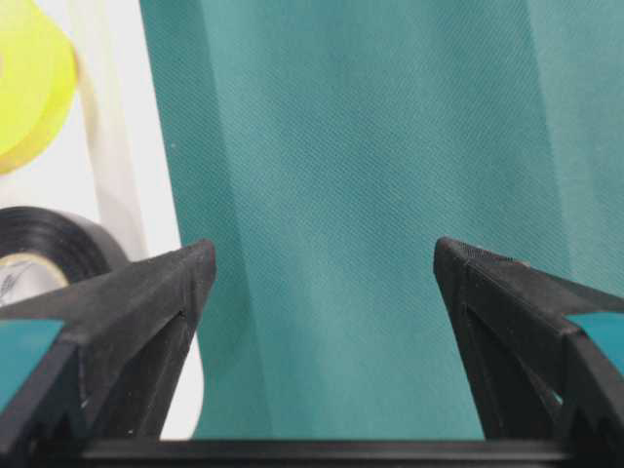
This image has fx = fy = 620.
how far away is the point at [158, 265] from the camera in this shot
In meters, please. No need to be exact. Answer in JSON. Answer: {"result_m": 0.14}
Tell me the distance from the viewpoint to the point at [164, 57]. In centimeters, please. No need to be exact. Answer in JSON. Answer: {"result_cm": 24}
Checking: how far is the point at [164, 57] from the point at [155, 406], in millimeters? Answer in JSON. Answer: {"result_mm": 150}
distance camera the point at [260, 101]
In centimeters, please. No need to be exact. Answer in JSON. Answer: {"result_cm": 23}
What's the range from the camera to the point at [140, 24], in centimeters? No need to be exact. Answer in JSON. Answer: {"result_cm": 20}
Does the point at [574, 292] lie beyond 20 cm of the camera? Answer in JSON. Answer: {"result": false}
